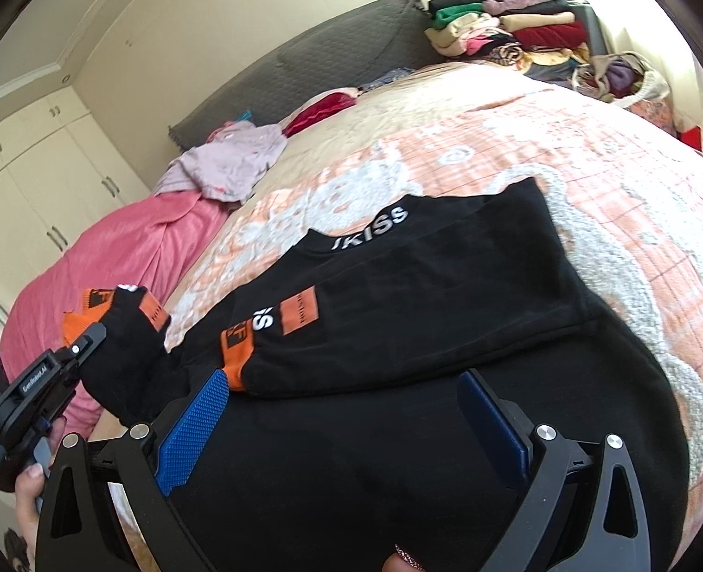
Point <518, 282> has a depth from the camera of 18.5 cm.
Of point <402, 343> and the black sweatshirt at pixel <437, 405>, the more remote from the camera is point <402, 343>.
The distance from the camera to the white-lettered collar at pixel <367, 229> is 31.5 cm.
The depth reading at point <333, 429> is 17.2 cm.
